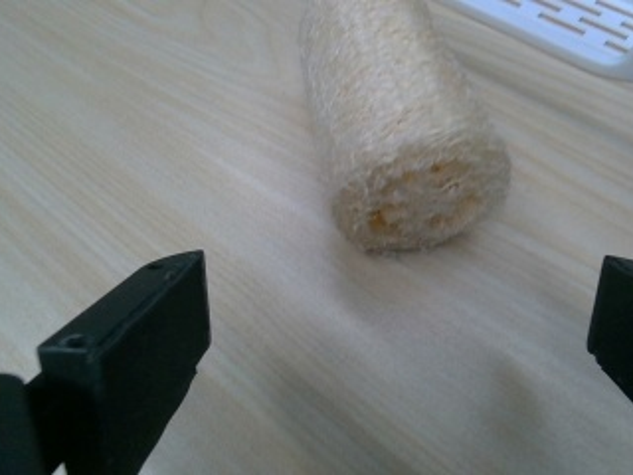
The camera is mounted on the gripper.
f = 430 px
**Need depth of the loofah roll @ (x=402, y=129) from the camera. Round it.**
9 cm

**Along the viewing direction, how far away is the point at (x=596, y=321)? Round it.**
8 cm

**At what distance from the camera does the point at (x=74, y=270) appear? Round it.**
14 cm

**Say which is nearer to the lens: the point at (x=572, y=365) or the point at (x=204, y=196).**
The point at (x=572, y=365)

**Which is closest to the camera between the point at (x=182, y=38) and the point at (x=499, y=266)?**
The point at (x=499, y=266)

